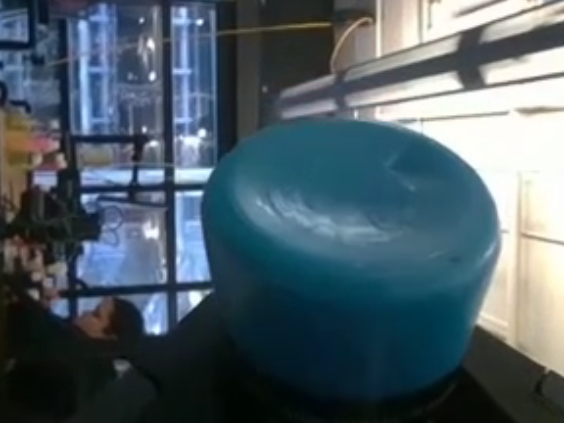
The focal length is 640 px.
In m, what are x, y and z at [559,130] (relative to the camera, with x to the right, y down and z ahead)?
(1.228, -0.362, 2.807)

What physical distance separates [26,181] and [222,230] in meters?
2.01

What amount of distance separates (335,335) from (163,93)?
3916mm

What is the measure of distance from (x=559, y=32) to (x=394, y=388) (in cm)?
181.3

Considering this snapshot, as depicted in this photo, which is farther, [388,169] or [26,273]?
[26,273]

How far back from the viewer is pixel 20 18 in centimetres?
356.1

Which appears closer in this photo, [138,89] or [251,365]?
[251,365]

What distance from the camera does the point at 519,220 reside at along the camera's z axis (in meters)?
3.08

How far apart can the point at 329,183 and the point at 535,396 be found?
0.03m

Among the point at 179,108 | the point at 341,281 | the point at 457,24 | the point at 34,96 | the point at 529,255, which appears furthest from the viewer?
the point at 179,108

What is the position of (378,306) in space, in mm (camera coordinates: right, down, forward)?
(10, 10, 67)

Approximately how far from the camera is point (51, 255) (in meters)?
1.89

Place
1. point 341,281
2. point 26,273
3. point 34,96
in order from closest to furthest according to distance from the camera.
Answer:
point 341,281 < point 26,273 < point 34,96

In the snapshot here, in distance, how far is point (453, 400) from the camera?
0.08m

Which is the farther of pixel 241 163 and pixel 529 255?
pixel 529 255

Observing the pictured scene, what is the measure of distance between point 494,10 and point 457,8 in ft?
1.04

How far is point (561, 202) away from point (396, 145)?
2992 millimetres

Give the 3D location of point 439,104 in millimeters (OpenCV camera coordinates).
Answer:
(900, -612, 3622)

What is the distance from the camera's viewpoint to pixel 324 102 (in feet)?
10.86

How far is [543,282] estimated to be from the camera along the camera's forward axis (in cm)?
294.4

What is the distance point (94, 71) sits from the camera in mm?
3712

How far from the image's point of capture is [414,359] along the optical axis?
2.79 inches

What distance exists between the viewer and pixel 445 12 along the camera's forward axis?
3352 millimetres
